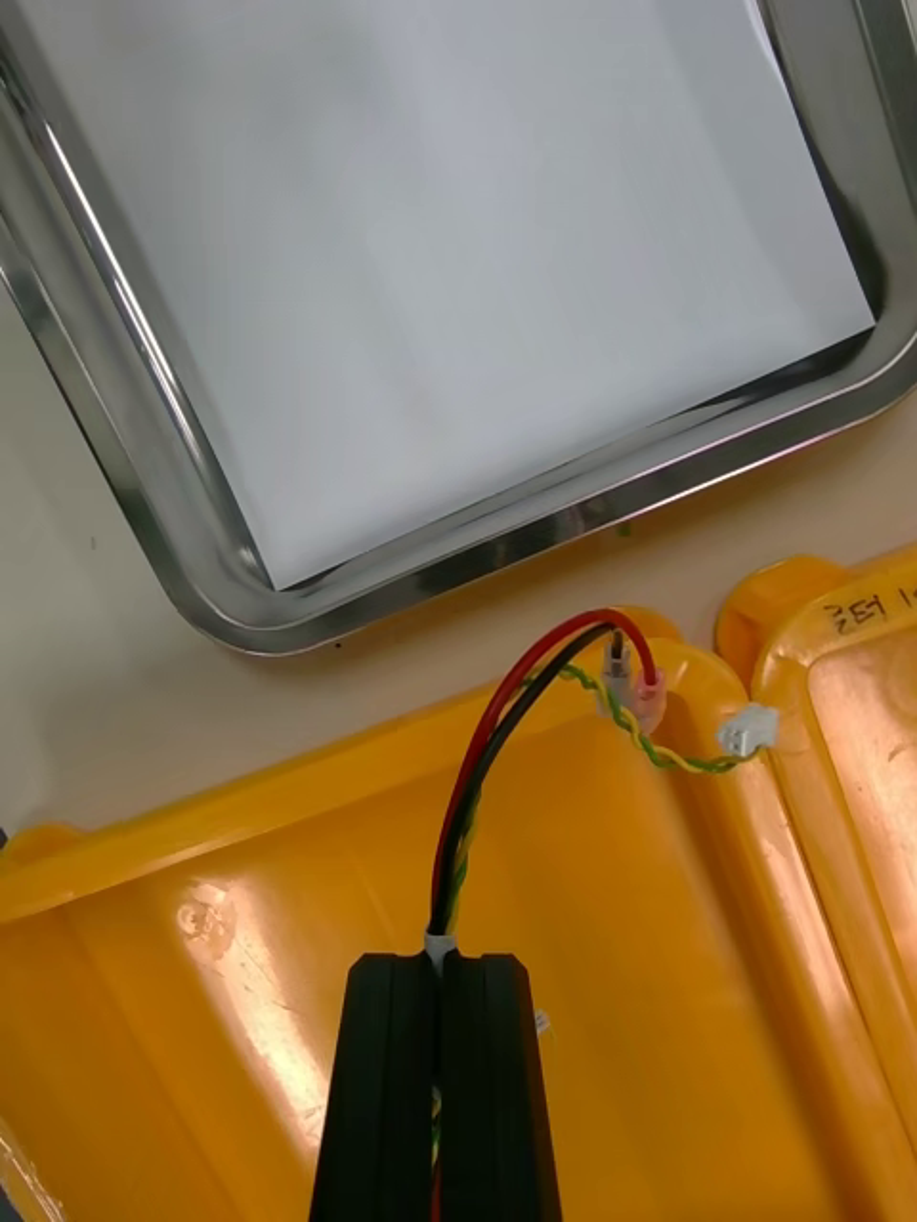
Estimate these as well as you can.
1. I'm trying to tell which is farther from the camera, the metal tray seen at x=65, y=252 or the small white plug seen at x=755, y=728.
The metal tray.
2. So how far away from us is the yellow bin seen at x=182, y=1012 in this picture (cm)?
Around 32.7 centimeters.
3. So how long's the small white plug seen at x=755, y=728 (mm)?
Around 17 millimeters.
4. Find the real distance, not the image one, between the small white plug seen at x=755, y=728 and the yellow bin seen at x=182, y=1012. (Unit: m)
Around 0.277 meters.
